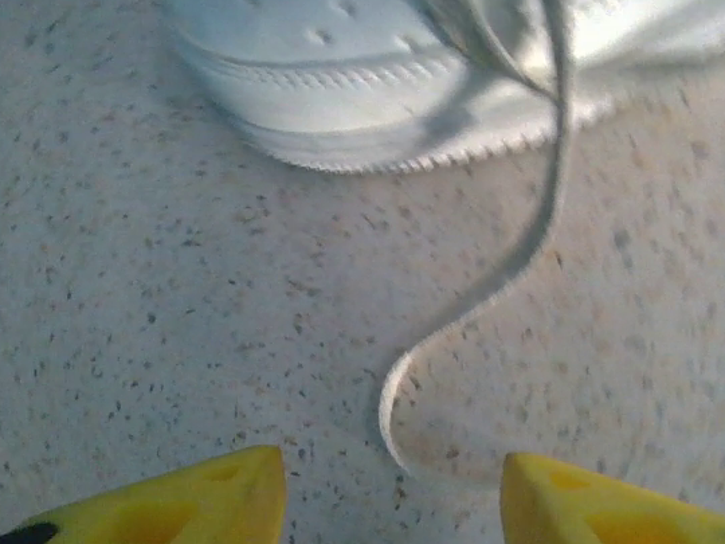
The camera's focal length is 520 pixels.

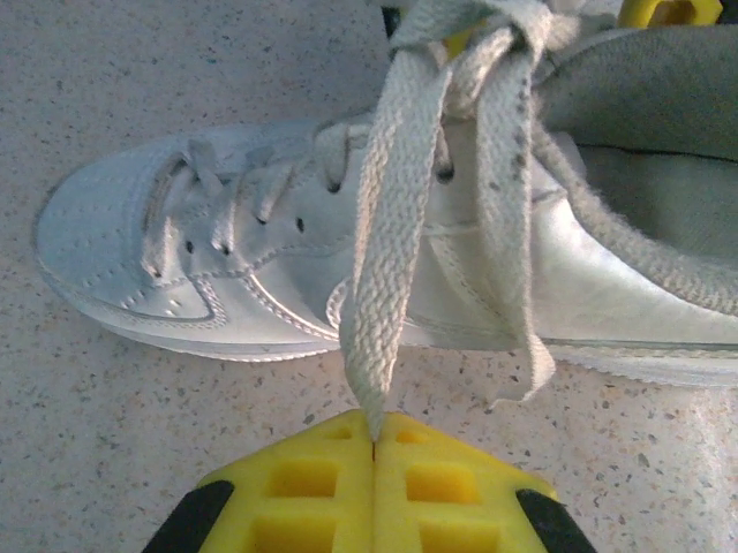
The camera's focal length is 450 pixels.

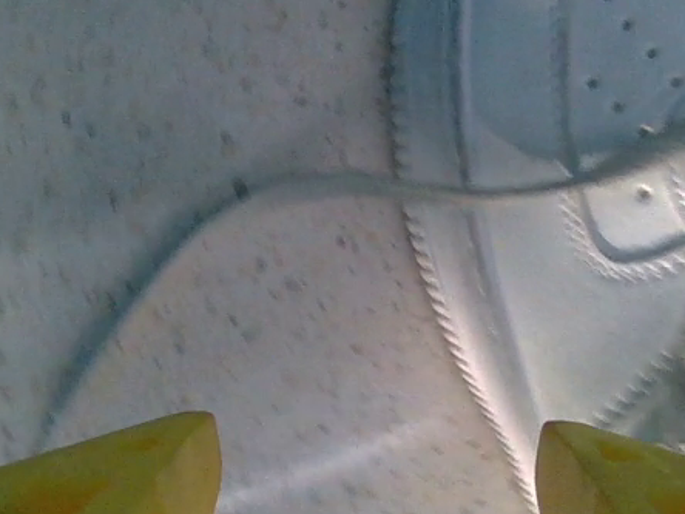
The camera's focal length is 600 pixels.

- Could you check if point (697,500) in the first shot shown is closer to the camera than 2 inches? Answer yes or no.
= No
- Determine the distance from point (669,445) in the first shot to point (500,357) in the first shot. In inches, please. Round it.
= 2
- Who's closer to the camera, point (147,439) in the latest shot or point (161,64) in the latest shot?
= point (147,439) in the latest shot
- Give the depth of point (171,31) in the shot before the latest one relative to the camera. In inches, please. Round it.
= 10
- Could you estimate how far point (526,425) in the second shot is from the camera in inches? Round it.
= 6
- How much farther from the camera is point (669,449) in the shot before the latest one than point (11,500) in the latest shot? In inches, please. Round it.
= 3
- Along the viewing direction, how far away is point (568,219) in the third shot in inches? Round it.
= 5
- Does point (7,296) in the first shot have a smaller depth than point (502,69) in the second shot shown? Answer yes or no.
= No
